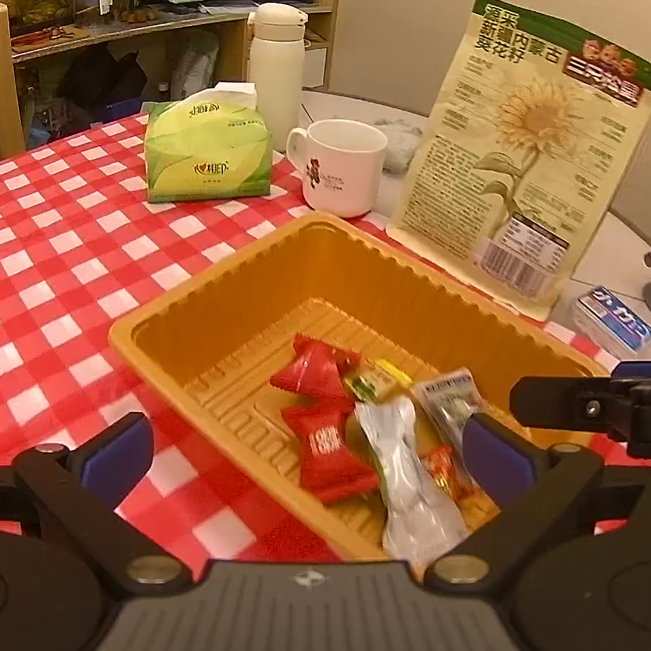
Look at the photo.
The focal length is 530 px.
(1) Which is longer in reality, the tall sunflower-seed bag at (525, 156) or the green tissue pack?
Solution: The tall sunflower-seed bag.
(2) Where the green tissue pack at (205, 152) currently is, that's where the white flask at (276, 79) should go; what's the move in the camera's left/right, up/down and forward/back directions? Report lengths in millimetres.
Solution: Left by 66 mm, down by 116 mm and back by 86 mm.
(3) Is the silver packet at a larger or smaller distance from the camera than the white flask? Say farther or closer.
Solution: Closer.
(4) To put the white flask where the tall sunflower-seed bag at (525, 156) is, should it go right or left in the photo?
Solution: Right.
